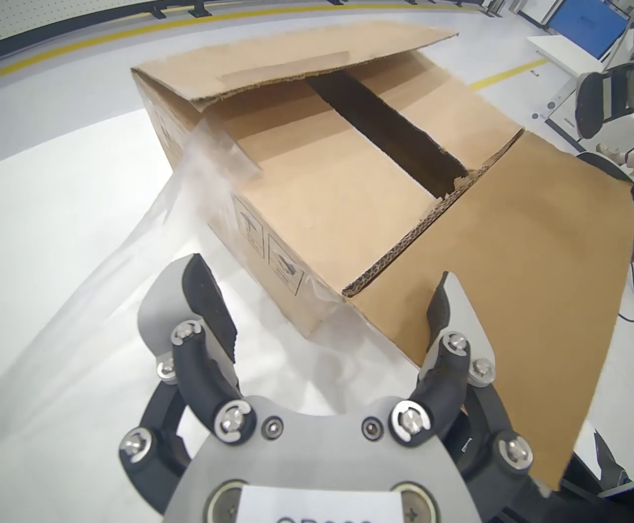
Does the surface at [404, 73] appear closer to the camera than the surface at [207, 277] in this picture? (yes/no)
No.
Judging by depth only, is the surface at [466, 463] nearer to the viewer than the surface at [255, 30]? (yes/no)
Yes.
Estimate depth: the surface at [115, 30].
Roughly 1382 mm.
For the surface at [442, 241] and the surface at [564, 222], which is farther from the camera?
My answer is the surface at [564, 222].
How far apart are the surface at [255, 30] and the surface at [564, 222] in real space, point to point?
2406 mm
